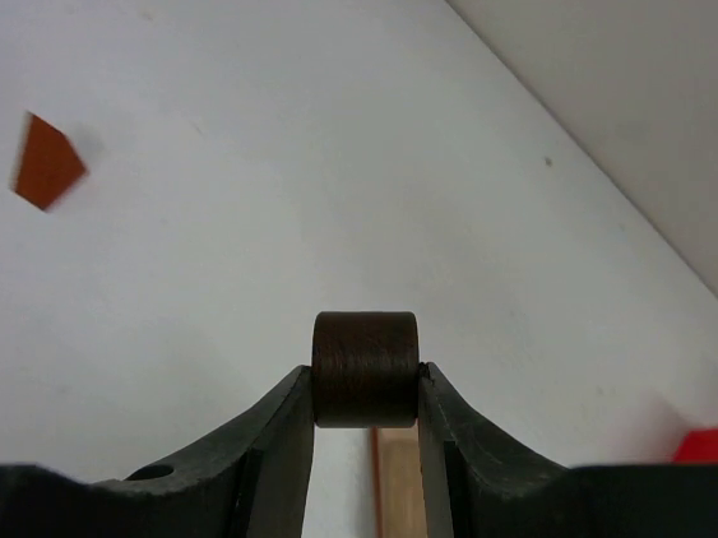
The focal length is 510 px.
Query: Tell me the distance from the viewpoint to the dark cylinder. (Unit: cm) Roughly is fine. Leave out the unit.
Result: 14
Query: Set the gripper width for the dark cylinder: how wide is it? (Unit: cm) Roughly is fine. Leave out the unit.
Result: 3
